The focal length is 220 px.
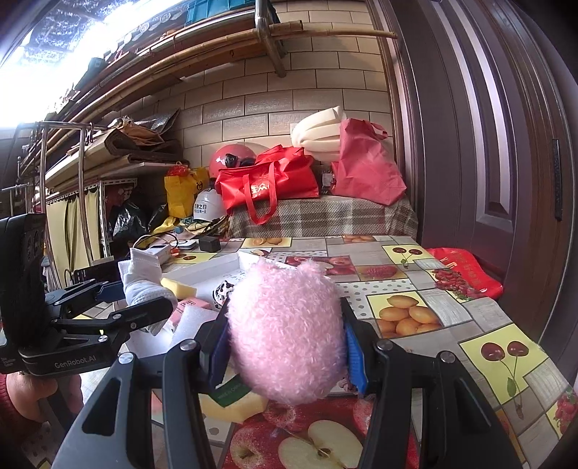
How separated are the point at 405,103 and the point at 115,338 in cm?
108.4

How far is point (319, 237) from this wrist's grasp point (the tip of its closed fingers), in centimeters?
59.8

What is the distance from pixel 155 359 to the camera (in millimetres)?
70

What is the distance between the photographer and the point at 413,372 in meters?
0.063

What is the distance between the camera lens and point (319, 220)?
82.7 centimetres

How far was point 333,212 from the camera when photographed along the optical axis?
806mm

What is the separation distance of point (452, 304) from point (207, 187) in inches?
45.02

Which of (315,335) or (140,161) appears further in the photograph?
(140,161)

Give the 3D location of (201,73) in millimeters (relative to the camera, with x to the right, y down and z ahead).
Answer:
(-543, -1095, 1035)

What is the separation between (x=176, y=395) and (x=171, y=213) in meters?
1.151

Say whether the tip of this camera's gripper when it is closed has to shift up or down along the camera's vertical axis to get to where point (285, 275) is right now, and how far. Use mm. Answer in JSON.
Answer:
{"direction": "up", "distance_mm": 21}

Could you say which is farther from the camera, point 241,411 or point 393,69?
point 393,69

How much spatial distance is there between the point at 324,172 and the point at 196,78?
1.060m

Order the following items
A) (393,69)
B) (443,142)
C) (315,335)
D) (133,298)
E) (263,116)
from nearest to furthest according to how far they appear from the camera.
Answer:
(315,335) < (133,298) < (443,142) < (393,69) < (263,116)

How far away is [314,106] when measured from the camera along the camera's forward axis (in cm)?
102.0

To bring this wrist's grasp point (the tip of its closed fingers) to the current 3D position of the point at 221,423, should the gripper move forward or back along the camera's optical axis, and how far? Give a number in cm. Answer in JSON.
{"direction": "forward", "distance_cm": 1.9}

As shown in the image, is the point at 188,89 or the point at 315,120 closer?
the point at 315,120

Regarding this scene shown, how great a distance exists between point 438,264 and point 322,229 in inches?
18.22

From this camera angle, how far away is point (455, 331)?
8.92 inches

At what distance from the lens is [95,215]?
2.852 ft

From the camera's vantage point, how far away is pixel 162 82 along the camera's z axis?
96.4cm

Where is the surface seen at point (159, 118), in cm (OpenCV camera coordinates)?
(-77.9, -77.7, 103.9)

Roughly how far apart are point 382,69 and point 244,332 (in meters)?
1.421

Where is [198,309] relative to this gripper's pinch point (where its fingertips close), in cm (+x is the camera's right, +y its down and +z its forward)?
(-11.2, 4.5, 12.8)

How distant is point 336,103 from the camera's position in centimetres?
99.6

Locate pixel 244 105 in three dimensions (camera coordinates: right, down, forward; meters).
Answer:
(-0.238, -0.787, 1.071)

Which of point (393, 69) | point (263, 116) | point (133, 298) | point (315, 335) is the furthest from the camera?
point (263, 116)
